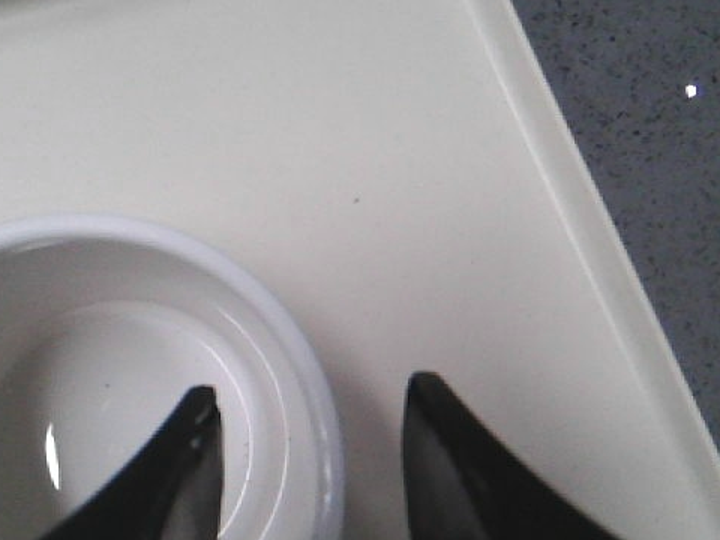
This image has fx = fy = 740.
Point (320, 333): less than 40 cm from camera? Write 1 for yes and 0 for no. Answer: 1
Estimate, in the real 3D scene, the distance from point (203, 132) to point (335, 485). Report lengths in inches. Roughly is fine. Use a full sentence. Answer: The segment joining point (203, 132) and point (335, 485) has a length of 5 in.
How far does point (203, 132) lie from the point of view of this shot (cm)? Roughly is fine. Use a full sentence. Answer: Seen from the camera, point (203, 132) lies at a depth of 23 cm.
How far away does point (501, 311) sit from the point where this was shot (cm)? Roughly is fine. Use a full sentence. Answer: Relative to the camera, point (501, 311) sits at a depth of 24 cm.
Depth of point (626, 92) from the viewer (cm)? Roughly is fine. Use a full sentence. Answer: Point (626, 92) has a depth from the camera of 27 cm.
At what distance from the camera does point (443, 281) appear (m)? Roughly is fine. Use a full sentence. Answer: The distance from the camera to point (443, 281) is 0.24 m.
